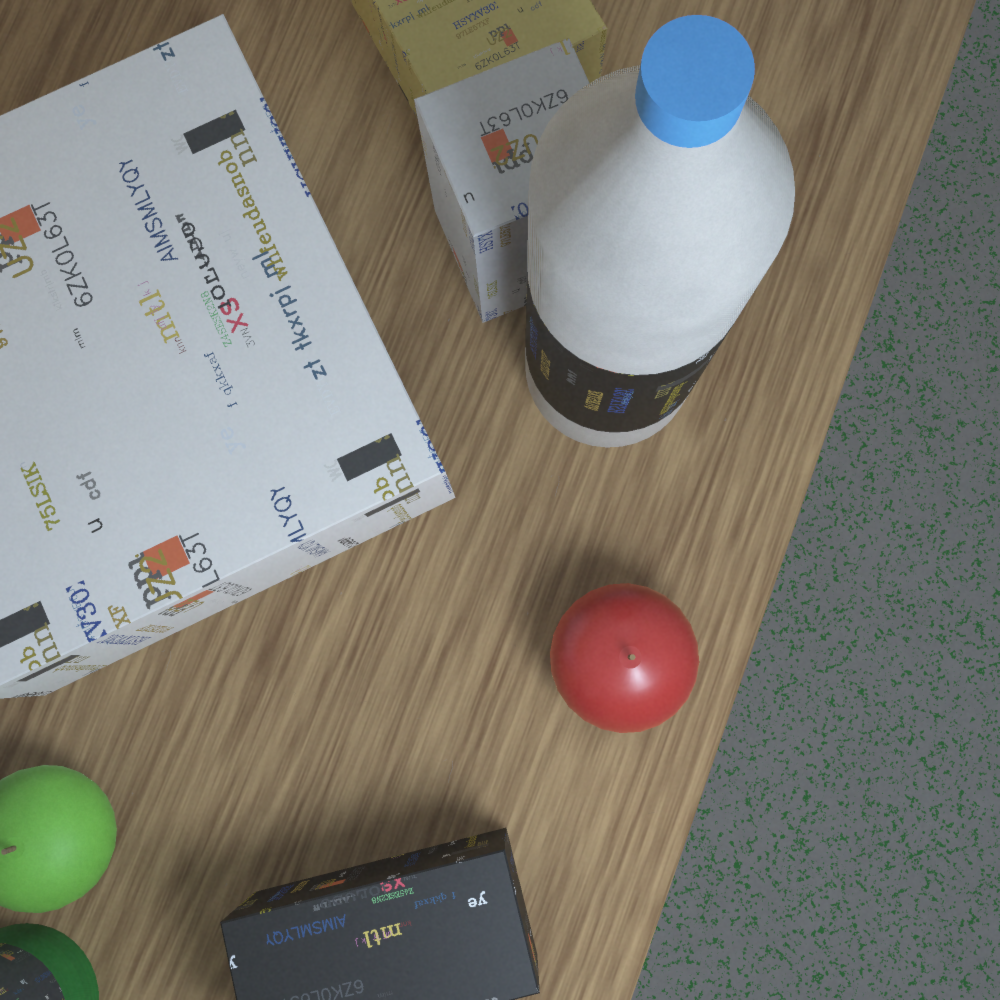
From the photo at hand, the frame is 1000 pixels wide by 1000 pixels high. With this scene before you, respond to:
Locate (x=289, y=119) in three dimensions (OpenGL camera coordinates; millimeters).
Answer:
(-115, 209, -637)

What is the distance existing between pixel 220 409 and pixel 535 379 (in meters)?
0.15

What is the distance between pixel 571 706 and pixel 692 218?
27.4 cm

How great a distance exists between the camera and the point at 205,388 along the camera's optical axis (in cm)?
52.9

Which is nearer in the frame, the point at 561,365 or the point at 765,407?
the point at 561,365

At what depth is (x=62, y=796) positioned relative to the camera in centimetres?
53.8

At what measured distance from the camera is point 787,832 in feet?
4.26

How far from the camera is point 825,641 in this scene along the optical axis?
1.33m

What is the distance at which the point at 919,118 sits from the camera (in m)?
0.63

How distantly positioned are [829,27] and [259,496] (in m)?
0.41

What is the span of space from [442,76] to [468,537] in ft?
0.75

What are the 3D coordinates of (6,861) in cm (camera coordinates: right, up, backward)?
(-22.3, -16.3, -52.4)

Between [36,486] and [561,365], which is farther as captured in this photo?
[36,486]

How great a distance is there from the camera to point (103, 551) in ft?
1.71

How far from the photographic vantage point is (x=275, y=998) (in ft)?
1.66

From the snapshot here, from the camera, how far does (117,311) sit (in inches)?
21.06

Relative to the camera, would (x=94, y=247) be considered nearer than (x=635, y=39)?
Yes
